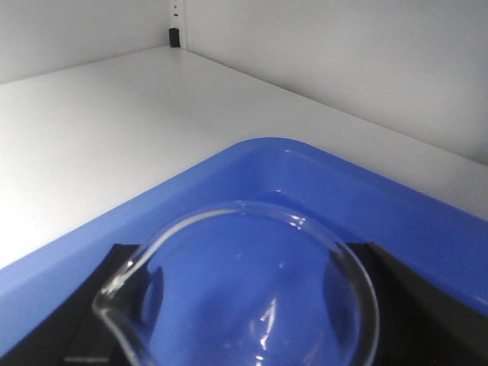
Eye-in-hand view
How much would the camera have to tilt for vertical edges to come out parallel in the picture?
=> Roughly 38°.
